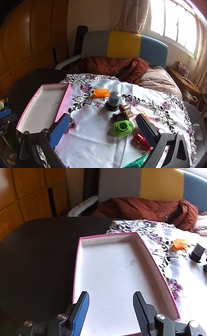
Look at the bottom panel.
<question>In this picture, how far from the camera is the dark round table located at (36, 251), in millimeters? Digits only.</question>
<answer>395</answer>
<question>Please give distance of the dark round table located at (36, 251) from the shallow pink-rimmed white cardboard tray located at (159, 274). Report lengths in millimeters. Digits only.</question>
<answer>413</answer>
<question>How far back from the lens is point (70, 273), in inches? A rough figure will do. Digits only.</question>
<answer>12</answer>
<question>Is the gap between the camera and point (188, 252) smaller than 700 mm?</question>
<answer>yep</answer>
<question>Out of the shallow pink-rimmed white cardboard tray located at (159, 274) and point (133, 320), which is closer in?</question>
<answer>point (133, 320)</answer>
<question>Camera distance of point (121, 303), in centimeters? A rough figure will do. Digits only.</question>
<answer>22</answer>
